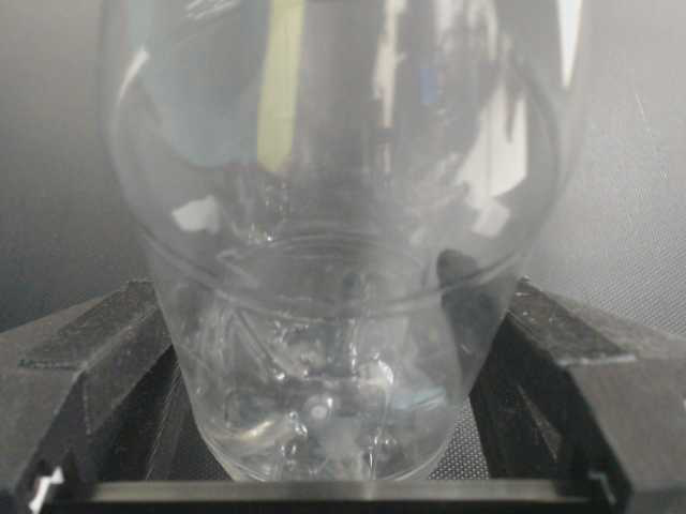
* **the spot at x=662, y=210 depth value (meters):** 0.20
* **estimated depth of the spot at x=51, y=207 (meters):** 0.19
* **the spot at x=59, y=221 observed depth (meters):** 0.19
* **point-to-point distance the spot at x=597, y=198–the spot at x=657, y=101 (meters):** 0.05
